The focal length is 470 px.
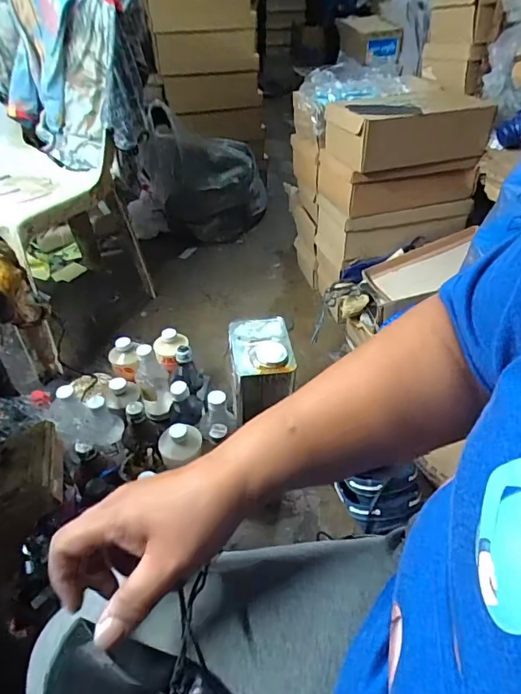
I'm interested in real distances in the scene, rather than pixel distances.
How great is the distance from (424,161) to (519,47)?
25.3 centimetres

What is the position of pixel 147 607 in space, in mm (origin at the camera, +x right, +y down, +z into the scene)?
(-65, 150, 268)

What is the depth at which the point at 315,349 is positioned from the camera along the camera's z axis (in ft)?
3.70

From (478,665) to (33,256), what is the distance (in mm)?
1592

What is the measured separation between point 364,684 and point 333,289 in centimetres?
92.7

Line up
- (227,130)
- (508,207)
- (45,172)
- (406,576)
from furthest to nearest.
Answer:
(227,130), (45,172), (508,207), (406,576)

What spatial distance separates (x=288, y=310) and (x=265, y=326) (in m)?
0.46

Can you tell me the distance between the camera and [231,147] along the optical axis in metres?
1.56

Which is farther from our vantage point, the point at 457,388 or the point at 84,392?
the point at 84,392

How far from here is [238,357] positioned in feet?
2.68

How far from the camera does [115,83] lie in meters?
0.92

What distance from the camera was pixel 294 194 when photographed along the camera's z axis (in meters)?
1.44

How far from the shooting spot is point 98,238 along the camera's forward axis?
152.5 cm

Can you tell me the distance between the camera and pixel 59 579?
0.930 ft

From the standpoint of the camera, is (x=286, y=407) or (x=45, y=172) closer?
(x=286, y=407)

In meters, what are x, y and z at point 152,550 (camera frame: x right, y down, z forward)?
(-0.063, 0.120, 0.273)

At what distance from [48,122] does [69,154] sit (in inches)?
3.55

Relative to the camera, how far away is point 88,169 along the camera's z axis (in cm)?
109.7

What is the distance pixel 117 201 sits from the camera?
3.729 feet

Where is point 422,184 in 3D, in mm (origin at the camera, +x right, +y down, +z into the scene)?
(359, -361, 1034)

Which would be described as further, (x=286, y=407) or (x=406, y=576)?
(x=286, y=407)

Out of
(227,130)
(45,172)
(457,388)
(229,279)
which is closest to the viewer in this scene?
(457,388)

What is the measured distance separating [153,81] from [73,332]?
0.94 metres
